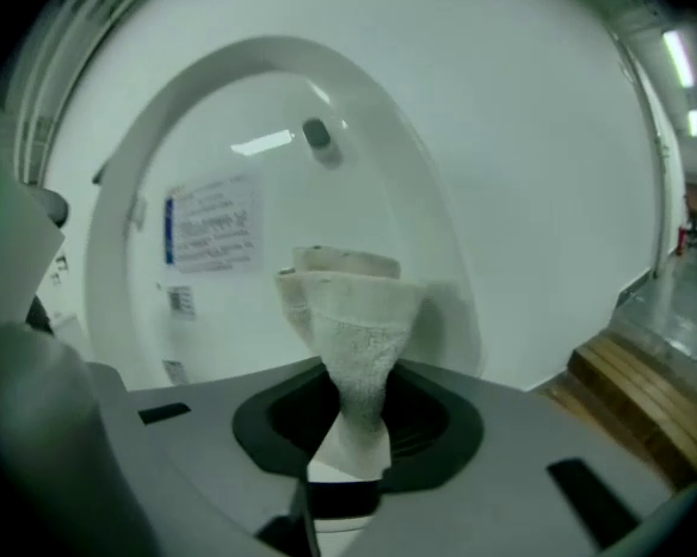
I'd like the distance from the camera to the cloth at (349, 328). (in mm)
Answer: 85
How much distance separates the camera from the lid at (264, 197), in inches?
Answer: 6.4
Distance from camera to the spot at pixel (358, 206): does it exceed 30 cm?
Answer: no
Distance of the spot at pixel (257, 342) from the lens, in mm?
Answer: 176
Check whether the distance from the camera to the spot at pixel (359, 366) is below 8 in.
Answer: yes
